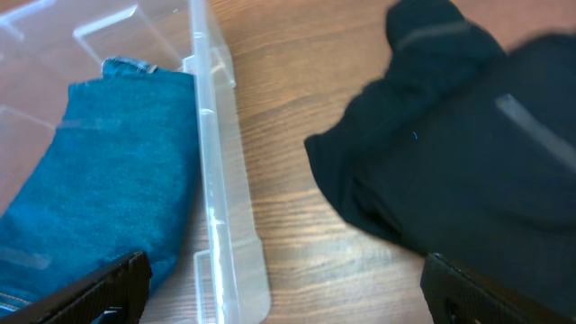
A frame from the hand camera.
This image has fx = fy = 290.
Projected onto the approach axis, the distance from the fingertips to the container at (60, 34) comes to 30.9 cm.
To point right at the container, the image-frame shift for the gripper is up.
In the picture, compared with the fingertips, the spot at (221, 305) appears lower.
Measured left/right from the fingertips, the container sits 27.5 cm to the left.
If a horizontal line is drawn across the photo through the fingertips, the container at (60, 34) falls above it.
